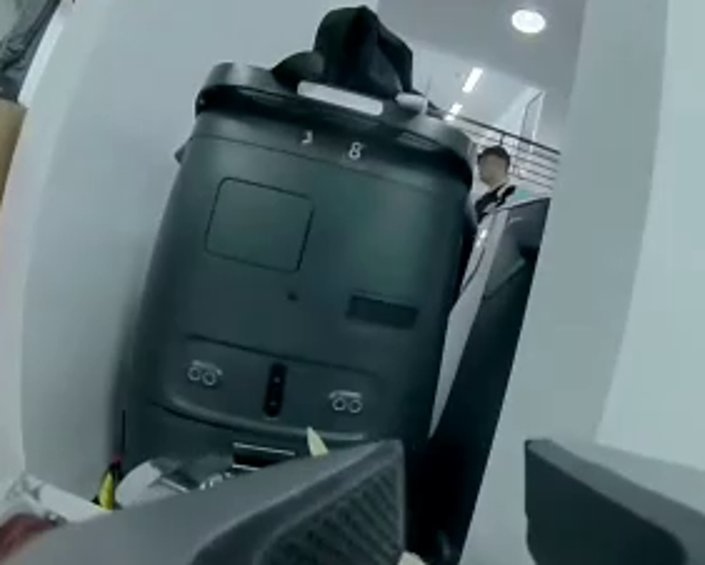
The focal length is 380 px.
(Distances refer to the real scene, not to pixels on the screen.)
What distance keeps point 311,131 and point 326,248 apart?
0.19 metres

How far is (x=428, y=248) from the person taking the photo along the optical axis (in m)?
0.63

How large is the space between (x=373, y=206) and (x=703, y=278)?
47.5 cm

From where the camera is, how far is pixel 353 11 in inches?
23.55

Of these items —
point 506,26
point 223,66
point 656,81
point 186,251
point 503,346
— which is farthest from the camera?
point 506,26

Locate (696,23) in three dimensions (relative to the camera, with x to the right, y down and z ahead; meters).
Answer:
(0.371, -0.307, 0.255)

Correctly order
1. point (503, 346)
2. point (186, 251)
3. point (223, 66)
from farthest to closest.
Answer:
point (503, 346)
point (186, 251)
point (223, 66)

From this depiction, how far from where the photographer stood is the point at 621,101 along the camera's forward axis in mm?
344

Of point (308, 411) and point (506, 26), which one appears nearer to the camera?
point (308, 411)

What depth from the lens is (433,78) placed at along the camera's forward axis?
5650mm

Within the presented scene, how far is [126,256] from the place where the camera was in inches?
30.47

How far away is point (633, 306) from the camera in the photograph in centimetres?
28.0

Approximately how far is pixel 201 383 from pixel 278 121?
0.43m

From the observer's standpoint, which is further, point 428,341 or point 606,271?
point 428,341

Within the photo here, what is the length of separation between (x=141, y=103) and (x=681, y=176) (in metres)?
0.86

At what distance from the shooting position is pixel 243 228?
603 mm

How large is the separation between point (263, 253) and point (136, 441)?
1.362 ft

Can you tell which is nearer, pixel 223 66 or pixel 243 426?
pixel 223 66

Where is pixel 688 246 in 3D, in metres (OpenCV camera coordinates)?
(0.327, -0.034, 0.273)

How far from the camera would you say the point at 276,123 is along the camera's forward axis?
59.6cm

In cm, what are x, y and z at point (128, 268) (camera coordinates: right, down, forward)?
(-47.3, -2.5, 79.1)

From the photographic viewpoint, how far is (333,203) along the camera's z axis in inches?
23.63

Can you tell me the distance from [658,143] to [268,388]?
2.064ft
